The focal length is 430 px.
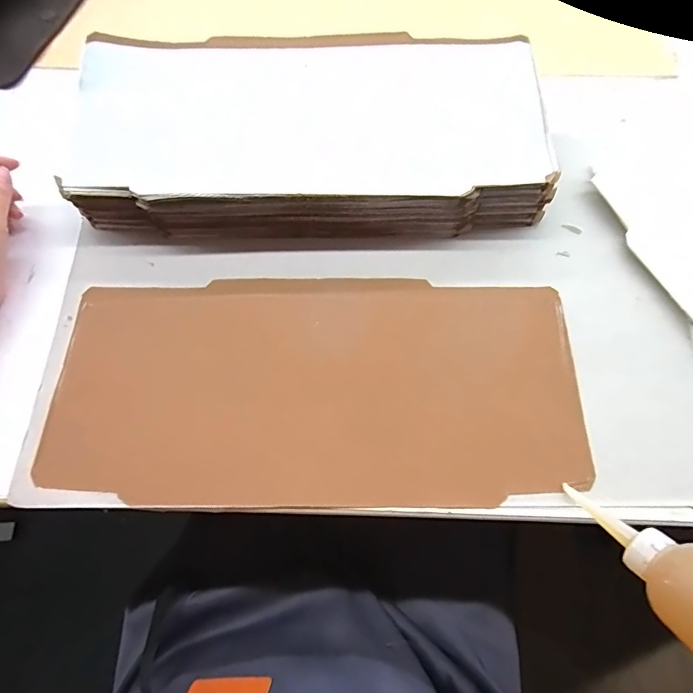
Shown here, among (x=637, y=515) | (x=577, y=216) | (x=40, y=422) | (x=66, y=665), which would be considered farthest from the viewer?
(x=66, y=665)

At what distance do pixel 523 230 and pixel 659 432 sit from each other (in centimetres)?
20.8

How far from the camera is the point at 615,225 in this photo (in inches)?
15.65

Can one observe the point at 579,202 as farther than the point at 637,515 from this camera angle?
Yes

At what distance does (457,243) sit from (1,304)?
41.4cm

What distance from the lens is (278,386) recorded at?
401 millimetres

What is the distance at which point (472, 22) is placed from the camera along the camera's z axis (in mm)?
548

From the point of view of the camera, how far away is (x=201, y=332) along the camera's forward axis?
38.7 cm

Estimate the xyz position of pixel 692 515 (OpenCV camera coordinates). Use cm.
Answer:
(25.5, 12.4, 31.9)

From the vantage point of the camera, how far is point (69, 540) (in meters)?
1.004

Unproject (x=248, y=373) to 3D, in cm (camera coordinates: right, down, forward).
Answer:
(-9.0, 2.5, 39.8)

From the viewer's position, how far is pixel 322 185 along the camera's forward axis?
44.1 cm

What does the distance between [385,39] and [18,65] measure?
0.451 m

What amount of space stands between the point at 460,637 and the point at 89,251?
50.7 centimetres

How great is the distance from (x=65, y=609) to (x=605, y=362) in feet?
3.943

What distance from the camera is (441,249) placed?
0.412 m

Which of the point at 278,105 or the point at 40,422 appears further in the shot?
the point at 278,105

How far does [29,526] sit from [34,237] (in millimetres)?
840

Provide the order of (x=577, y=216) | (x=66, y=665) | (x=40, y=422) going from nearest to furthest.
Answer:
(x=40, y=422) → (x=577, y=216) → (x=66, y=665)

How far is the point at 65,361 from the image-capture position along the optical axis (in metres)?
0.367

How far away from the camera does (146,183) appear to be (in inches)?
17.08

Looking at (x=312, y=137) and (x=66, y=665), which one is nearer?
(x=312, y=137)

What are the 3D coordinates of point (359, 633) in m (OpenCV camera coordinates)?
(0.012, 0.252, 0.380)
